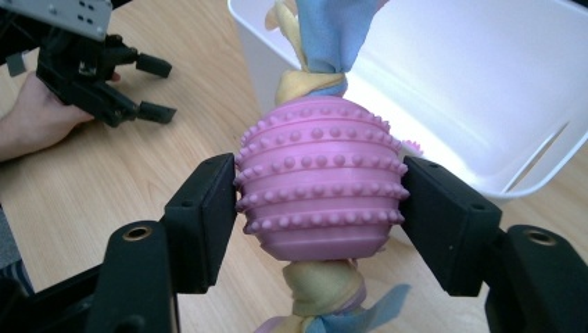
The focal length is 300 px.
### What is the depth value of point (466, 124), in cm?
33

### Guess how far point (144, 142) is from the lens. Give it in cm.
36

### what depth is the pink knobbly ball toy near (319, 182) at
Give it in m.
0.07

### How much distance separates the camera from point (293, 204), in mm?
71

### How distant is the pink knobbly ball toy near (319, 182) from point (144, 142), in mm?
347

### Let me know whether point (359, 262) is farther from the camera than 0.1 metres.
yes

